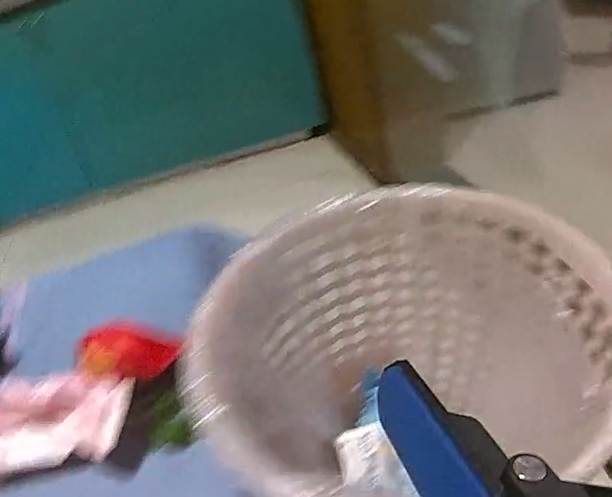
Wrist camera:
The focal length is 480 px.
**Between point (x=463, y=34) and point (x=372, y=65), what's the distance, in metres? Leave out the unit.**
0.450

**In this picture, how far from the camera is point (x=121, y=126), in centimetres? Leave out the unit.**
144.8

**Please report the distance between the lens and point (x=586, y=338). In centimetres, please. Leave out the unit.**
26.5

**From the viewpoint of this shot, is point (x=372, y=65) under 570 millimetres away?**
Nope

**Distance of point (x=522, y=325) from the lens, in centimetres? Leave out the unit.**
33.1

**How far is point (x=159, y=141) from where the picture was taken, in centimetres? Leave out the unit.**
151.6

